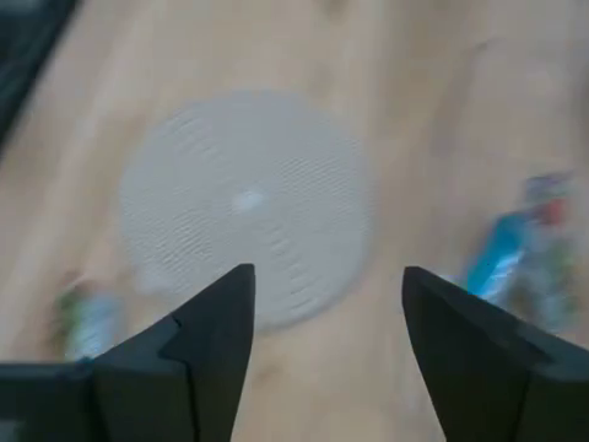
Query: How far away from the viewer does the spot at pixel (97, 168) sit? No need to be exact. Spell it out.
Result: thirty centimetres
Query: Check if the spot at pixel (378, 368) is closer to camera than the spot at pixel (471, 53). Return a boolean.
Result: true
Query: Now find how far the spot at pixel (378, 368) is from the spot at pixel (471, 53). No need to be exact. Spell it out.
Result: thirty-one centimetres
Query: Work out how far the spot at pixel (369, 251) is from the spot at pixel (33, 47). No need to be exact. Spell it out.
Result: thirty-three centimetres
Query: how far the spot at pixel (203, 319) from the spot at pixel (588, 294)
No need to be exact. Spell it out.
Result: thirty-seven centimetres
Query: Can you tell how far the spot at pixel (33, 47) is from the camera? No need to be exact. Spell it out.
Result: thirty-three centimetres
